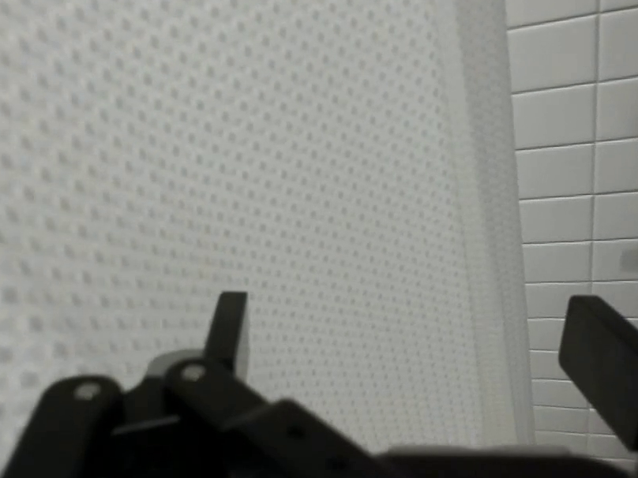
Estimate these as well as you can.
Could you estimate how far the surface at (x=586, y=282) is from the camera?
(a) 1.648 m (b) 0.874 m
b

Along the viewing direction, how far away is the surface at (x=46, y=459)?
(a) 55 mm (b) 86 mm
b

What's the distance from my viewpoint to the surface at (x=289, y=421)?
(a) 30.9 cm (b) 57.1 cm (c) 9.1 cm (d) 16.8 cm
c

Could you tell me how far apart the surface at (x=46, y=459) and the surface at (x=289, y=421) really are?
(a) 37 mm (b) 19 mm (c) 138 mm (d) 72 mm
a

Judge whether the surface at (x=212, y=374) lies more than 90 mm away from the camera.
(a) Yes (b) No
a

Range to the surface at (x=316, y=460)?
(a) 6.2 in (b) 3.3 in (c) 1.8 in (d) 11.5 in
b

